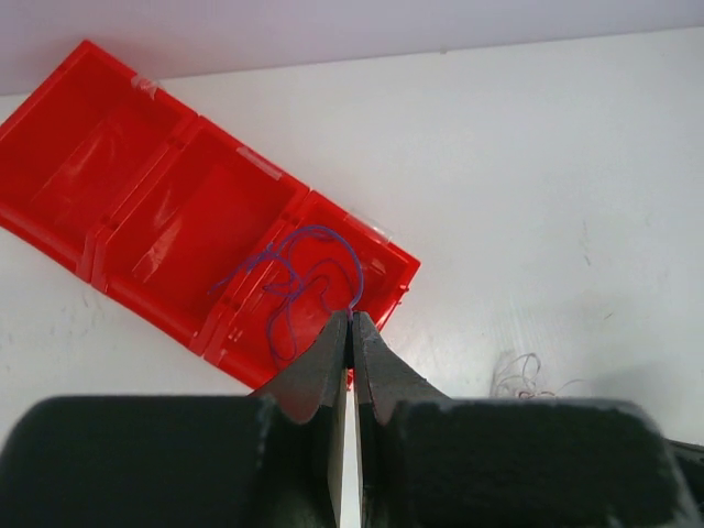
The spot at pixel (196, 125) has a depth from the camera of 378 mm.
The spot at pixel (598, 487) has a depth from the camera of 29 mm.
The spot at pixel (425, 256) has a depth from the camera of 474 mm.
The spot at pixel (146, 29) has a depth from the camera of 394 mm.
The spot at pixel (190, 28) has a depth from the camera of 404 mm.
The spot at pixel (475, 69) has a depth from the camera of 526 mm.
